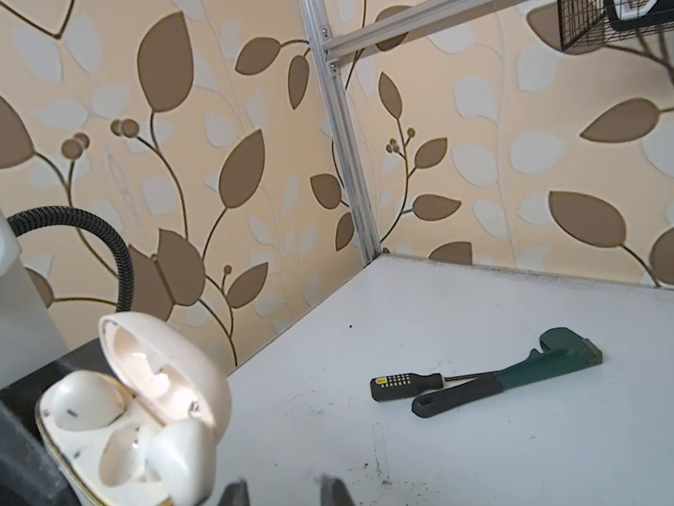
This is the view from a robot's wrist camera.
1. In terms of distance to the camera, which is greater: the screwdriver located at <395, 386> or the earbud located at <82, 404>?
screwdriver
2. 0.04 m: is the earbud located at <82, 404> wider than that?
nope
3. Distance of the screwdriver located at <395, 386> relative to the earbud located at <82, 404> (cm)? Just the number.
48
